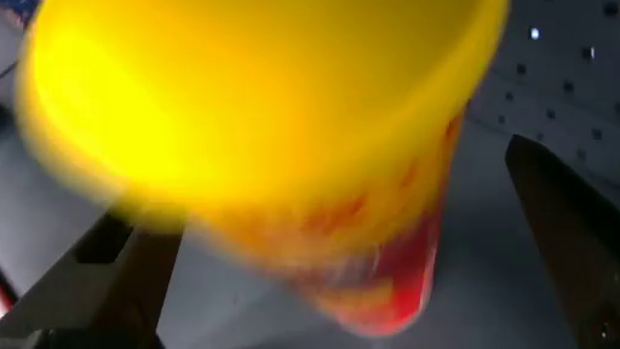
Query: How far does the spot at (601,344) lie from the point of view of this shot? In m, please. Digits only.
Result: 0.078
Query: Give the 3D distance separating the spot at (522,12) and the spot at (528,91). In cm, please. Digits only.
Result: 5.2
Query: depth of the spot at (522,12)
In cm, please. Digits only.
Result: 18.3
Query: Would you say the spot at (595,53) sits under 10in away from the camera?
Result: yes
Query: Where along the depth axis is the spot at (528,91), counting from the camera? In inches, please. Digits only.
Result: 8.6
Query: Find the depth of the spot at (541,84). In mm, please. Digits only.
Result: 209
